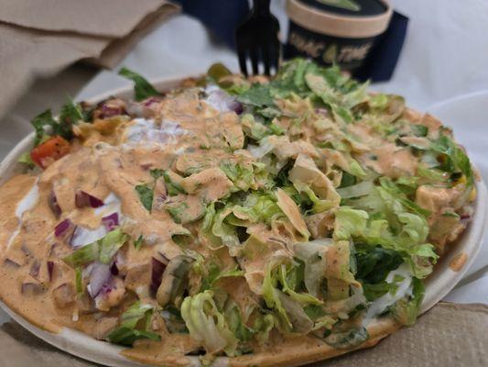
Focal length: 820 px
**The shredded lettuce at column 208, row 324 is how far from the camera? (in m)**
0.316

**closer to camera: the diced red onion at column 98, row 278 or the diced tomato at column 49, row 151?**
diced red onion

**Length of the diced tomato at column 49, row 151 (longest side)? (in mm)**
20

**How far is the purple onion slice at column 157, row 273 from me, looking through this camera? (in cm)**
32.6

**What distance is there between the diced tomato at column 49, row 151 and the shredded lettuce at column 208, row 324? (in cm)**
13.6

